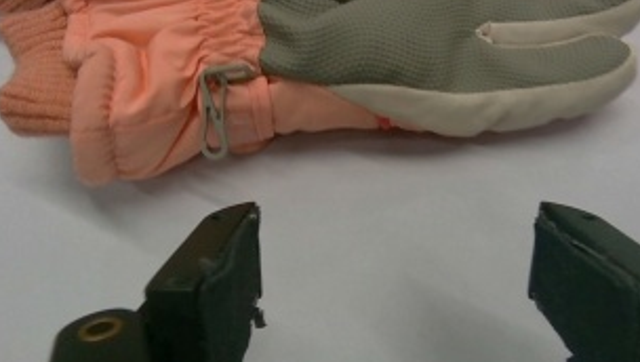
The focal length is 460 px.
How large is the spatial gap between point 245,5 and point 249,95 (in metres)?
0.030

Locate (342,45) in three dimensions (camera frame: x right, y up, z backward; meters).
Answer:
(0.007, 0.041, -0.141)

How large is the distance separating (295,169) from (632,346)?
120 millimetres

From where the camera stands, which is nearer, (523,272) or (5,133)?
(523,272)

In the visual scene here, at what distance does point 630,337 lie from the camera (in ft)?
0.209

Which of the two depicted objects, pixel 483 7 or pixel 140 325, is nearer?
pixel 140 325

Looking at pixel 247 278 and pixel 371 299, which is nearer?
pixel 247 278

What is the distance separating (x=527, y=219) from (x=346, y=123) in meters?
0.068

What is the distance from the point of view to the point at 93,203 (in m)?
0.168

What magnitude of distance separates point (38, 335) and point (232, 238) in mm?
99

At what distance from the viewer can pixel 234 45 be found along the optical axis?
0.480ft

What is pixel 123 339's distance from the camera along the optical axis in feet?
0.216

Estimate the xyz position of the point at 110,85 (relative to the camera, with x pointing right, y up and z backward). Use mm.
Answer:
(-60, 27, -139)

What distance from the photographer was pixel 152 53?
144 mm

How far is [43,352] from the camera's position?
141 millimetres

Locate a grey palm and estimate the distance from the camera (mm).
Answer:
[384, 28], 142 mm

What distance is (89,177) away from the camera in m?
0.145

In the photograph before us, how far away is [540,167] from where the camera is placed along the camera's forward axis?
0.155 meters
